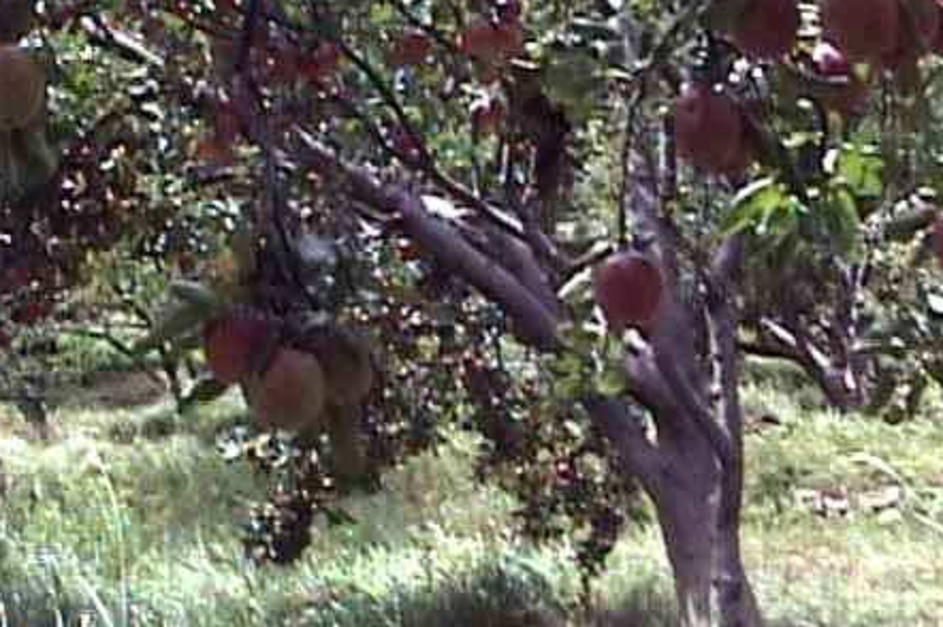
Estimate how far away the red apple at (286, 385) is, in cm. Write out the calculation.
Opposite edges: (287, 346), (288, 434)
Physical size ≈ 4.8 cm
Size in pixels = √((288 - 287)² + (434 - 346)²) = 88 px
Focal length ≈ 1900 px
Depth = focal length · physical size / size in pixels = 1900 · 4.8 / 88 = 103.6 cm
